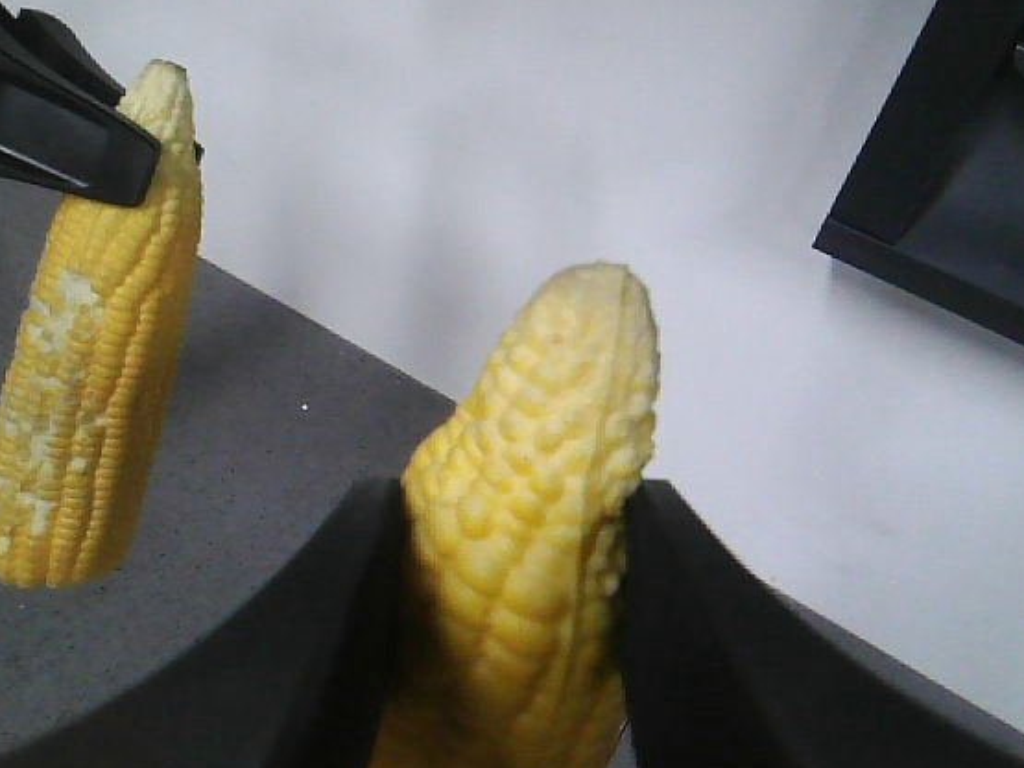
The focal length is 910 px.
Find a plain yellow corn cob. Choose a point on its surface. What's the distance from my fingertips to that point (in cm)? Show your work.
Where the fingertips would meet: pixel (515, 549), depth ≈ 12.0 cm
Plain yellow corn cob: pixel (87, 383), depth ≈ 29.1 cm
Forward = object depth - fingertip depth = 29.1 - 12.0 = 17.1 cm
Right of the fingertips ≈ -13.6 cm
Down from the fingertips ≈ -1.1 cm
Total distance = √(forward² + right² + down²) = √(17.1² + (-13.6)² + (-1.1)²) = 21.9 cm
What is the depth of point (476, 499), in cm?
10.7
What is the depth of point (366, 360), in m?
0.792
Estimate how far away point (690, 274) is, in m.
0.605
